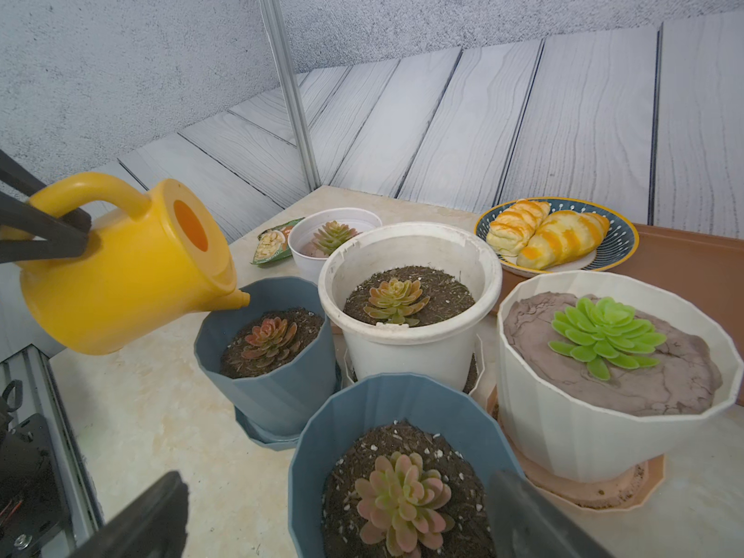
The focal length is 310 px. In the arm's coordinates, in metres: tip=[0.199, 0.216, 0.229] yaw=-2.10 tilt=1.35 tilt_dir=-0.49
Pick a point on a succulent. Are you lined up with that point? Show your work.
Succulent: at (270, 338)
Going straight down, the gripper lands: below the picture
Gap right in the picture ~ -0.096 m
Gap up in the picture ~ 0.177 m
Picture right, in the arm's axes = (cos(yaw), sin(yaw)) = (cos(-2.10), sin(-2.10)) = (-0.505, -0.863)
Picture up, in the arm's axes = (-sin(yaw), cos(yaw)) = (0.863, -0.505)
Move = gap right * picture right + gap up * picture up = -0.096 * (-0.505, -0.863) + 0.177 * (0.863, -0.505) = (0.201, -0.007) m
New position = tip + move = (0.199, 0.216) + (0.201, -0.007) = (0.400, 0.209) m
Distance to move = sqrt(0.201**2 + (-0.007)**2) = 0.201 m
Lined up (within 0.02 m)? 0.201 >= 0.02, so no
